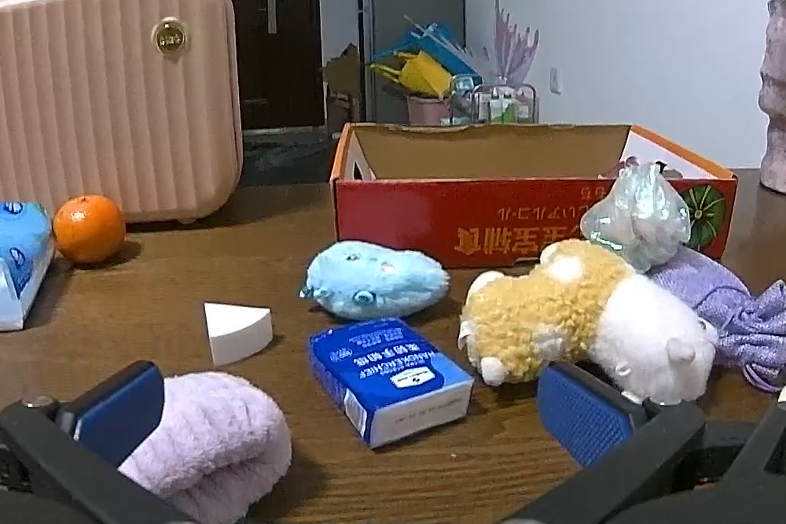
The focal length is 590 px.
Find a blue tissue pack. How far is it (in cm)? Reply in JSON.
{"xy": [384, 376], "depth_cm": 26.5}
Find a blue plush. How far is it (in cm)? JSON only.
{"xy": [358, 280], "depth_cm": 35.1}
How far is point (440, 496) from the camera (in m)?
0.22
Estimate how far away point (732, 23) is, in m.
0.95
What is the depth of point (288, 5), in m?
4.55
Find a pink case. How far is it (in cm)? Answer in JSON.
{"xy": [91, 78], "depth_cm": 47.6}
